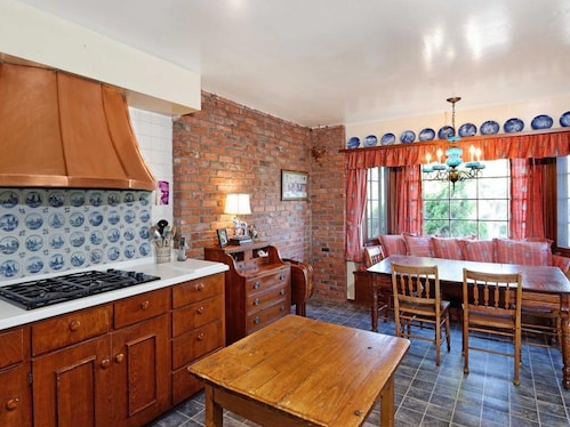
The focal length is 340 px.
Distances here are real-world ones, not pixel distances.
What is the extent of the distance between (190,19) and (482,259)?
13.0 ft

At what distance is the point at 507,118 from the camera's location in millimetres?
4069

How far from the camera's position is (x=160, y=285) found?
7.14 ft

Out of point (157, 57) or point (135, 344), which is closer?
point (135, 344)

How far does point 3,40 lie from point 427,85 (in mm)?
3333

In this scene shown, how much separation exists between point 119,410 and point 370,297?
354 centimetres

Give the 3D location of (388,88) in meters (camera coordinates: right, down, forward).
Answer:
(1.01, -1.23, 3.46)

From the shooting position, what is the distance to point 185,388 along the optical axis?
7.83 ft

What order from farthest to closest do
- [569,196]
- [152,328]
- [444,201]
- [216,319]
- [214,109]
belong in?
[444,201] → [569,196] → [214,109] → [216,319] → [152,328]

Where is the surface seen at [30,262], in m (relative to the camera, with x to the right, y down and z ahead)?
(-1.62, 0.31, 2.06)

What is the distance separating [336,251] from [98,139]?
3.67 meters

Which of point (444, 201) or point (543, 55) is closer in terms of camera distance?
point (543, 55)

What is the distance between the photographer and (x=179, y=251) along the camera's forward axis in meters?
2.89

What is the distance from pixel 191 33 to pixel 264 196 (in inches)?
87.8

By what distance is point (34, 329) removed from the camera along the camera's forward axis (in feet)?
5.07

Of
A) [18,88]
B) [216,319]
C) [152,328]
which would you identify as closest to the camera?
[18,88]

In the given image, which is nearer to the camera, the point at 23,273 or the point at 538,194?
the point at 23,273

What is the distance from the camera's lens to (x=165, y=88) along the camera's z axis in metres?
2.55

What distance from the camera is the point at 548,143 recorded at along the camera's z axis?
3808 mm

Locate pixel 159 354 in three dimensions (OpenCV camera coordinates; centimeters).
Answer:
(-81, 91, 217)

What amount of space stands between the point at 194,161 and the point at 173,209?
496 mm

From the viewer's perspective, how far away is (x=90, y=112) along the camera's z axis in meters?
2.02

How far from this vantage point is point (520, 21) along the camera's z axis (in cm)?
222
